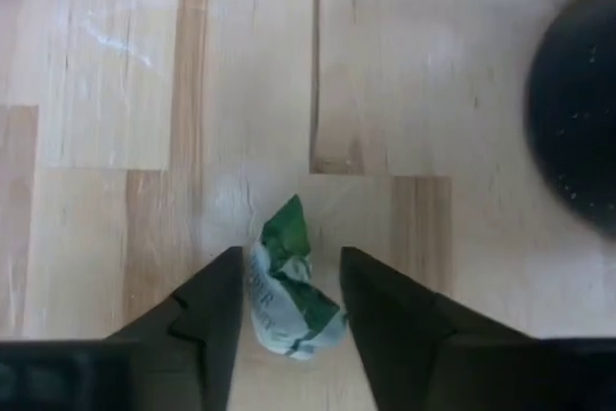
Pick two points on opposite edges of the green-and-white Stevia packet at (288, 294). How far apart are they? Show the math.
True span ≈ 3.5 cm
Edges: (262, 228), (312, 354)
Span in pixels = √((312 - 262)² + (354 - 228)²) = 136 px
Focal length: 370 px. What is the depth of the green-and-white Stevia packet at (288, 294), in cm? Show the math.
Depth = focal length × true span / span in pixels = 370 × 3.5 / 136 = 9.5 cm
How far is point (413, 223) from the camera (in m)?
0.111
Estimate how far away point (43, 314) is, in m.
0.115
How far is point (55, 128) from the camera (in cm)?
11.8
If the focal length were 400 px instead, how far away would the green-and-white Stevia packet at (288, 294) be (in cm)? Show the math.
Depth = focal length × true span / span in pixels = 400 × 3.5 / 136 = 10.3 cm
